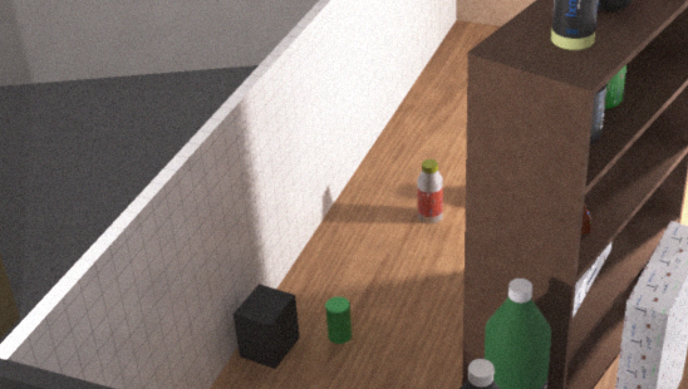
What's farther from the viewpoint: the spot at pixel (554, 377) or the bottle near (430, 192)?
bottle near (430, 192)
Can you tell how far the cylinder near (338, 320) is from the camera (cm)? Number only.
171
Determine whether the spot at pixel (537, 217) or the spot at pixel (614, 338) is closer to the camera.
spot at pixel (537, 217)
